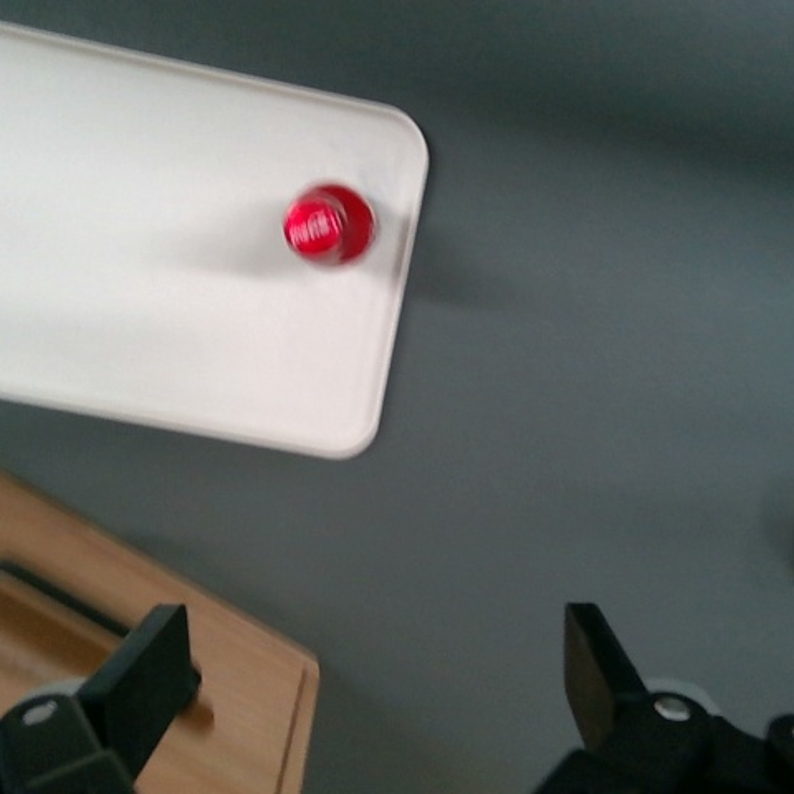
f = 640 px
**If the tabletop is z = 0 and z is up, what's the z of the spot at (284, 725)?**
9.4 cm

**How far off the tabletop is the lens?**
50.1 cm

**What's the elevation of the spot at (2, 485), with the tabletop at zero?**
1.8 cm

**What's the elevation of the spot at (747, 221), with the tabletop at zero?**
0.0 cm

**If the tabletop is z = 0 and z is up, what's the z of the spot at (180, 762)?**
16.7 cm

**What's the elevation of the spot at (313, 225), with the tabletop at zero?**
18.2 cm

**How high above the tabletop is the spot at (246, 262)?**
0.0 cm

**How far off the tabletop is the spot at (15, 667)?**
16.9 cm

